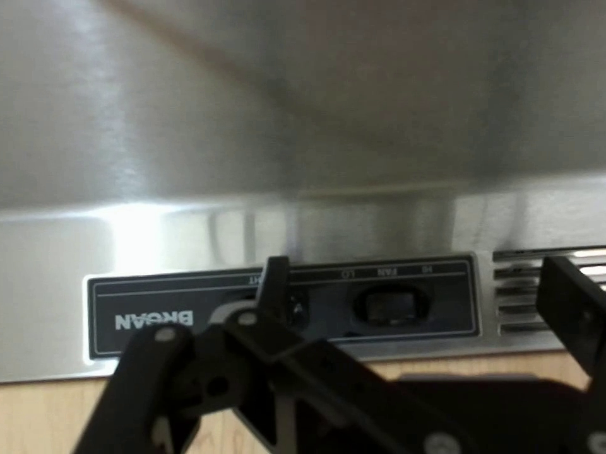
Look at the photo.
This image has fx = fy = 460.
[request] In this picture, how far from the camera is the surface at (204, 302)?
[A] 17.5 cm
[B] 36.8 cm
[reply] [A] 17.5 cm
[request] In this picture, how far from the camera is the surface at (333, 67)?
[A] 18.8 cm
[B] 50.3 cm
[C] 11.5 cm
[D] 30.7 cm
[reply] [C] 11.5 cm
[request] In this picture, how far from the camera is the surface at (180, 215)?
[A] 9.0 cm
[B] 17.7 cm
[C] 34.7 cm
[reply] [B] 17.7 cm
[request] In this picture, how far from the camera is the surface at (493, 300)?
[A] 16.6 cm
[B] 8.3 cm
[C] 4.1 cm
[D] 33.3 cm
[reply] [A] 16.6 cm
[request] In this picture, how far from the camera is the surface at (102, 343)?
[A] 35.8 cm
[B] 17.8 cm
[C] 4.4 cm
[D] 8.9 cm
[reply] [B] 17.8 cm
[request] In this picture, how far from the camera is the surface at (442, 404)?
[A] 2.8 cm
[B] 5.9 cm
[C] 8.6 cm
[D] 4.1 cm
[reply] [C] 8.6 cm
